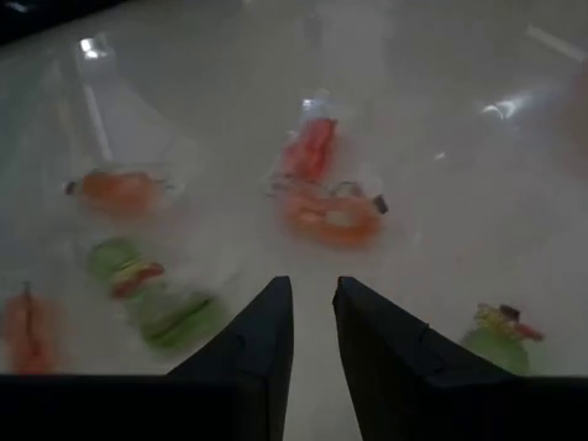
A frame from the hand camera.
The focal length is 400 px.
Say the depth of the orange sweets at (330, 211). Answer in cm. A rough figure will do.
19cm
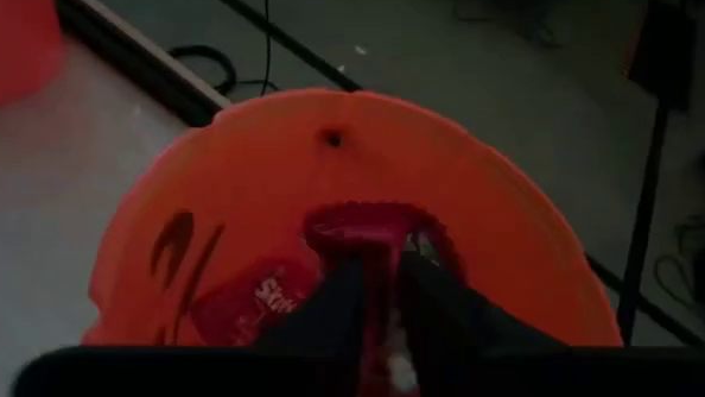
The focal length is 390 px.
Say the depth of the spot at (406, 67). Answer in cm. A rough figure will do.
176cm
